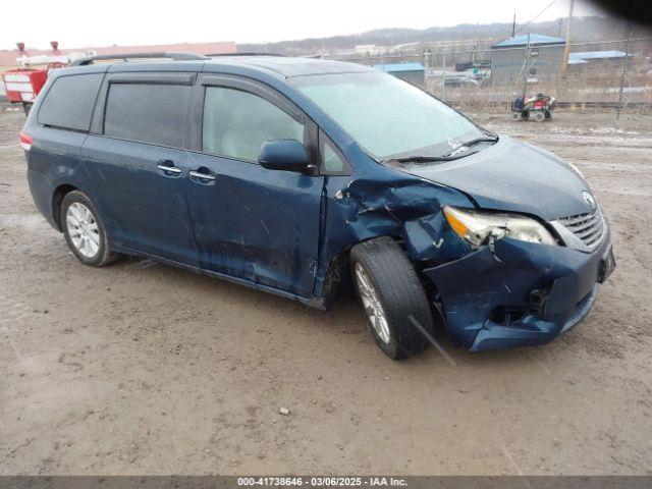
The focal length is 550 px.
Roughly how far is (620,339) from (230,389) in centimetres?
246

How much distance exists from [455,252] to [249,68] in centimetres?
197

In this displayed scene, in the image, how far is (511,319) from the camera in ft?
9.95

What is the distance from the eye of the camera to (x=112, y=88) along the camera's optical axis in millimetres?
4637

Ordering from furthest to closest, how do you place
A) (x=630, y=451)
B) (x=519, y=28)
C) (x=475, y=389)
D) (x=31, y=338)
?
(x=519, y=28) → (x=31, y=338) → (x=475, y=389) → (x=630, y=451)

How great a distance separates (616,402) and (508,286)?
839mm

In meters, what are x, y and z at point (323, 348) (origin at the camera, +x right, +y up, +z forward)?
(-0.02, -0.68, 3.60)

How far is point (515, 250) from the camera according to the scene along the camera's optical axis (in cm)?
283

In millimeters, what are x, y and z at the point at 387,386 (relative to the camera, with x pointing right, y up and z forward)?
(354, -815, 3148)

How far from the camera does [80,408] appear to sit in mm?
3096

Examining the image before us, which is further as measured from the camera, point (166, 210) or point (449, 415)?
point (166, 210)

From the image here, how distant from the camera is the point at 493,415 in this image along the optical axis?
2.87 meters

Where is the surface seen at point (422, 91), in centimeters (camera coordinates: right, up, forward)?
(81, 129, 461)

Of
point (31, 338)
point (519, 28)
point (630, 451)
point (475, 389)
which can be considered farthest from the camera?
point (519, 28)

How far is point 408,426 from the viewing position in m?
2.82

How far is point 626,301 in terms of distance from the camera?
400cm

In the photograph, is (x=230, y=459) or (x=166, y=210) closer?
(x=230, y=459)

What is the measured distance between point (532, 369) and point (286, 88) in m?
2.32

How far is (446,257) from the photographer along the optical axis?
9.81 ft

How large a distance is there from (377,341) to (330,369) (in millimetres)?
340

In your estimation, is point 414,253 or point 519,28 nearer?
point 414,253

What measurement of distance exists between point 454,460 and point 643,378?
1.32 meters

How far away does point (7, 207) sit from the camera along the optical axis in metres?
7.57
